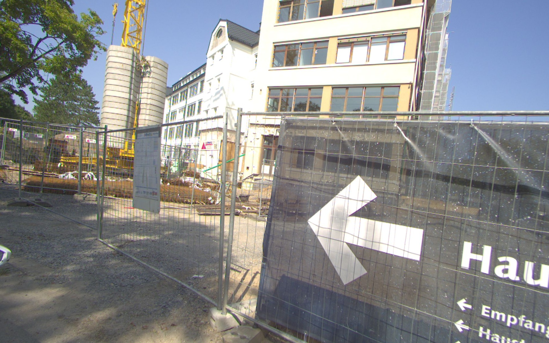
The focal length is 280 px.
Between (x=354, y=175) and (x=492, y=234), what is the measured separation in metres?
0.94

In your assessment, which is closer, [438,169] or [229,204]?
[438,169]

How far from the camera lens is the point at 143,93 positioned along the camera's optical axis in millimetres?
15416

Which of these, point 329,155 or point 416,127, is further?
point 329,155

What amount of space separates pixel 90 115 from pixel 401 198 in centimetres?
7792

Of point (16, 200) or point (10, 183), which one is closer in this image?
point (16, 200)

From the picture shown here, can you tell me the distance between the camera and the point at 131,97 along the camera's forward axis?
48.7 ft

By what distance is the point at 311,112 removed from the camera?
220 centimetres

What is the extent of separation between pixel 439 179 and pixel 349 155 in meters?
0.65

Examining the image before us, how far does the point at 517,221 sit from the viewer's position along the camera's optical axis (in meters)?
1.71

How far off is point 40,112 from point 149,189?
7738 cm

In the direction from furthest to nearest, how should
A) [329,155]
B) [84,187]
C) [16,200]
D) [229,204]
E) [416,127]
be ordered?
[229,204]
[84,187]
[16,200]
[329,155]
[416,127]

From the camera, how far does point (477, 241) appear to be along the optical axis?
1.81 m

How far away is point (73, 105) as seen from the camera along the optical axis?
6416 cm

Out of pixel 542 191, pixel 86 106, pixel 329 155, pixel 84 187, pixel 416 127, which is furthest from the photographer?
pixel 86 106

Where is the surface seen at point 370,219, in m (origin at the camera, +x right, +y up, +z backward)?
(0.72, -0.30, -2.14)

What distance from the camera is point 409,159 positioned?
205 cm

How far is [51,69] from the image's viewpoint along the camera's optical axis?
44.2ft

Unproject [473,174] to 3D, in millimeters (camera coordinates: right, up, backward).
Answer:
(1282, 28, -1827)

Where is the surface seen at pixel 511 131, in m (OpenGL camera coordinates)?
(1.43, 0.28, -1.71)

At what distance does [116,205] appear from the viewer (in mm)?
8434

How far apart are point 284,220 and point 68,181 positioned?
302 inches

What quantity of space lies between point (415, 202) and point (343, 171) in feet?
1.87
